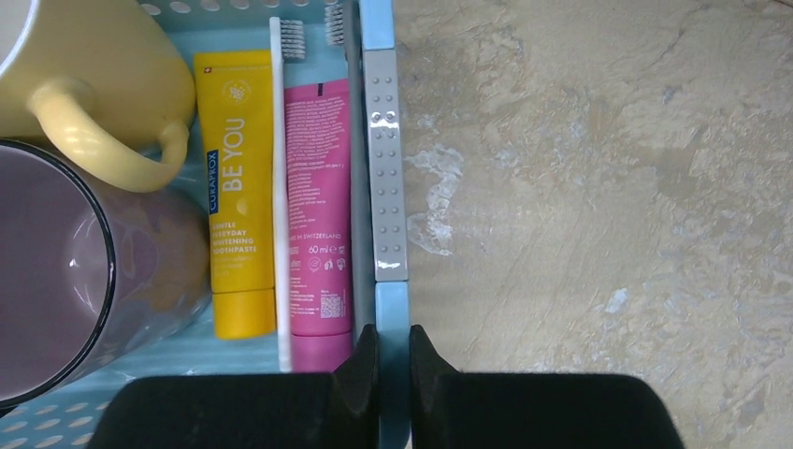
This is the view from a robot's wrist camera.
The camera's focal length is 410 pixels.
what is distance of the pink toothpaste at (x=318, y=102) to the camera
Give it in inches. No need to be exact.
It's roughly 8 inches from the lens.

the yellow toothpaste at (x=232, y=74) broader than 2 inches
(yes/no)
No

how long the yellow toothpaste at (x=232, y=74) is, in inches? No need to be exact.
Around 6 inches, longest side.

